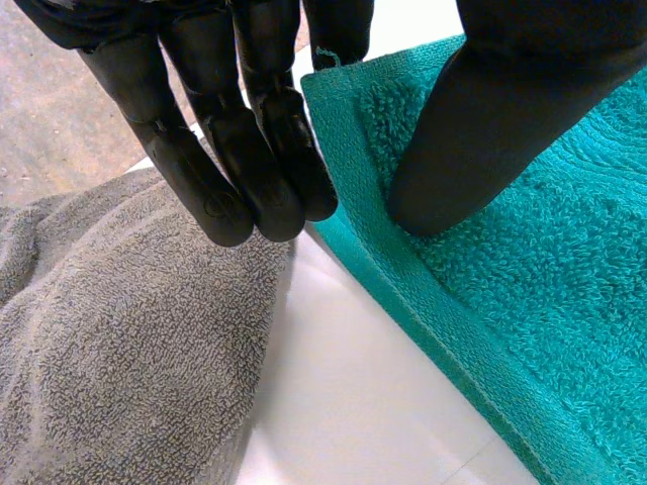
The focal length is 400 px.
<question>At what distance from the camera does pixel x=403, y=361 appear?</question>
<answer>about 18.7 cm</answer>
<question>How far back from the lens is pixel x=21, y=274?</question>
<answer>about 30.4 cm</answer>
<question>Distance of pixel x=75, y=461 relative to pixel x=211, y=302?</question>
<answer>about 9.0 cm</answer>
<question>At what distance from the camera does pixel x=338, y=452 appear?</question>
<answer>about 17.0 cm</answer>
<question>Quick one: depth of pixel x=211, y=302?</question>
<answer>about 21.3 cm</answer>
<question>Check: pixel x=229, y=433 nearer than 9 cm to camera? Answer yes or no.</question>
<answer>no</answer>
